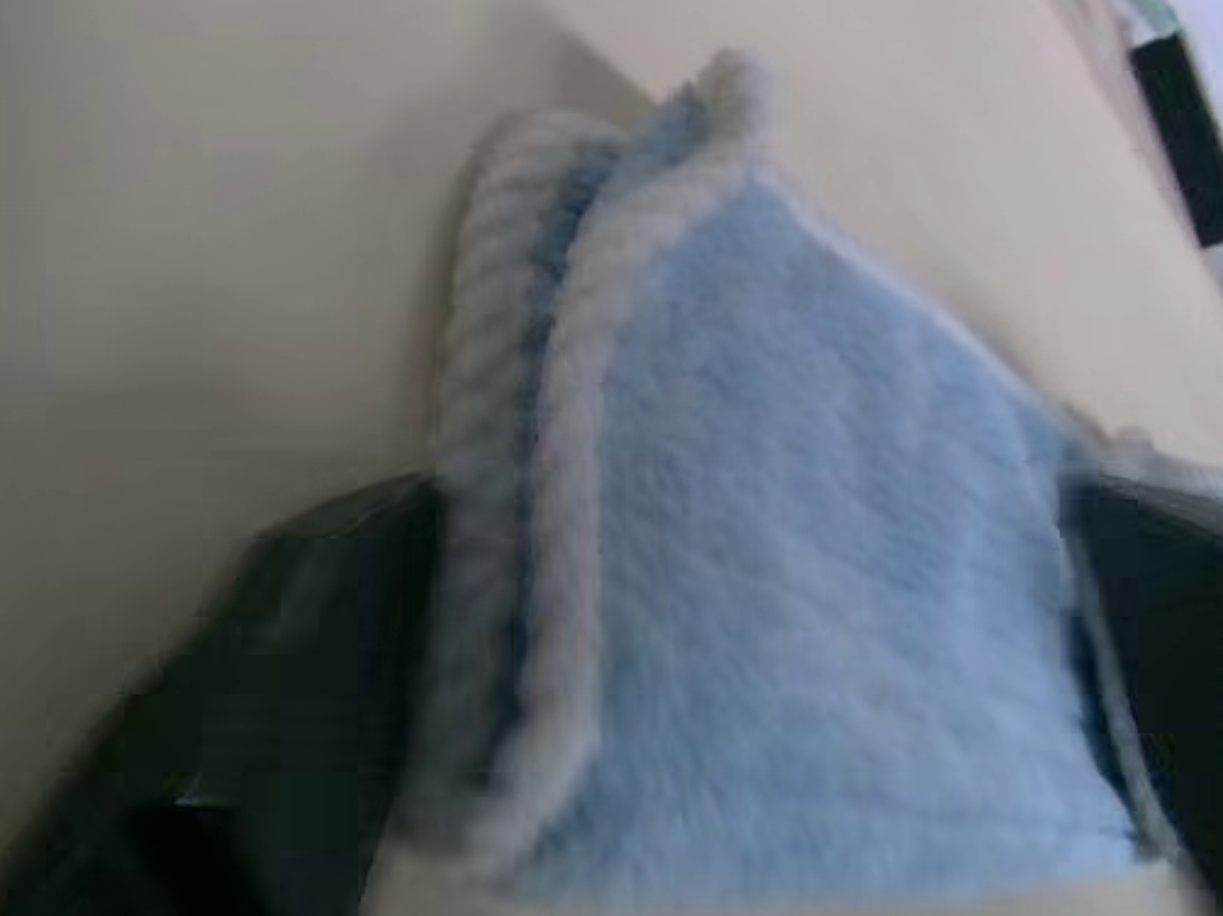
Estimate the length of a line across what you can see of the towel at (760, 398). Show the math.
True size ≈ 11.4 cm
Opposite edges: (752, 61), (773, 899)
Apparent size = √((773 − 752)² + (899 − 61)²) = 838 px
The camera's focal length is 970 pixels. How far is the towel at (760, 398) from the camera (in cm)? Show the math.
Distance from the camera = focal length × true size ÷ apparent size = 970 × 11.4 ÷ 838 = 13.2 cm
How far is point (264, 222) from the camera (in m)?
0.093
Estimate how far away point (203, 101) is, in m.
0.092
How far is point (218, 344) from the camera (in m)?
0.086
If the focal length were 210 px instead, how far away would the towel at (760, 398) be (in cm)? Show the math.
Distance from the camera = focal length × true size ÷ apparent size = 210 × 11.4 ÷ 838 = 2.9 cm
